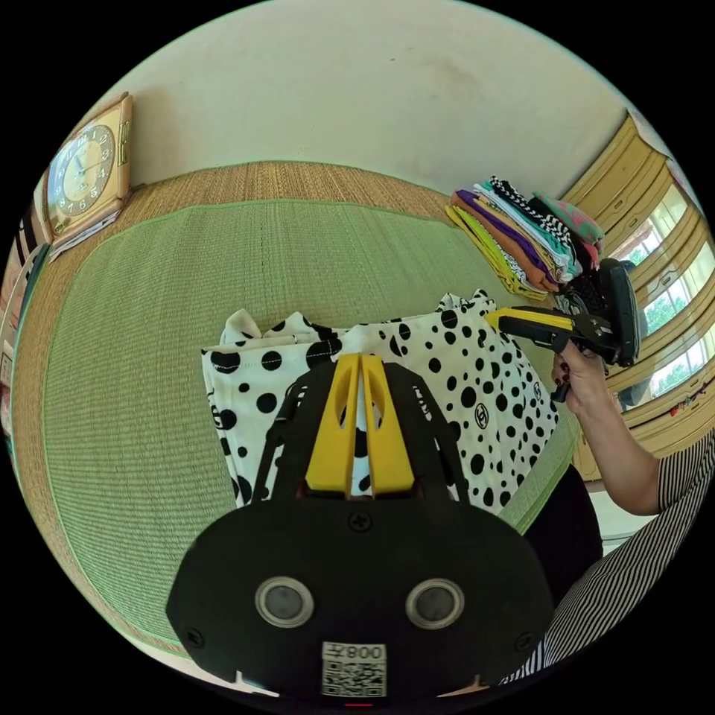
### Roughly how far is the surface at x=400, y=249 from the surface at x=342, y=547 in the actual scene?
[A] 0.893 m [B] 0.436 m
[B] 0.436 m

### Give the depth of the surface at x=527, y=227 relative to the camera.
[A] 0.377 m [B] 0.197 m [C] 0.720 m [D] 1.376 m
[A] 0.377 m

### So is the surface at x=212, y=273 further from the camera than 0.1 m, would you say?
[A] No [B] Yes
[B] Yes

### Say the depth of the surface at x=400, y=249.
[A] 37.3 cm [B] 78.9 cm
[A] 37.3 cm

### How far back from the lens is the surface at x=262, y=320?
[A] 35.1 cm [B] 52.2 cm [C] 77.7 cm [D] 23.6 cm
[D] 23.6 cm

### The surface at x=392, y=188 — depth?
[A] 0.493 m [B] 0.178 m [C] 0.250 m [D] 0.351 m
[A] 0.493 m

